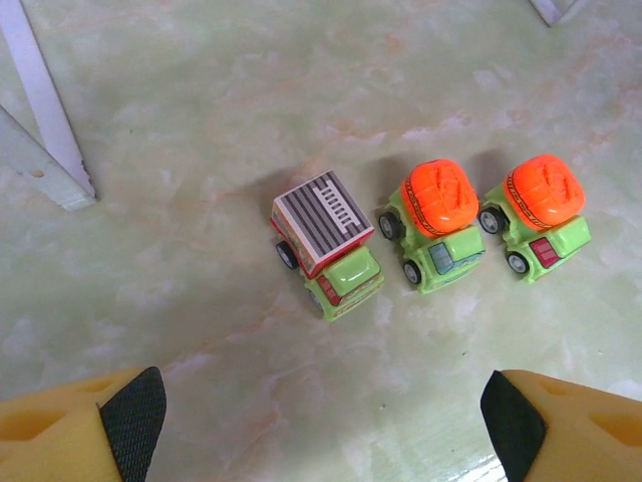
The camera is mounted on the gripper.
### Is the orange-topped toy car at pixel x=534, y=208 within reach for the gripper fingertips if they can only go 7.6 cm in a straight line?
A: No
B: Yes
A: No

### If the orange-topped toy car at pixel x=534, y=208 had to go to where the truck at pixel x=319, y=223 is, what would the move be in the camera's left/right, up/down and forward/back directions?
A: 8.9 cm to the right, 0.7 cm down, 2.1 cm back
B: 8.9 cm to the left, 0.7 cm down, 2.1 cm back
B: 8.9 cm to the left, 0.7 cm down, 2.1 cm back

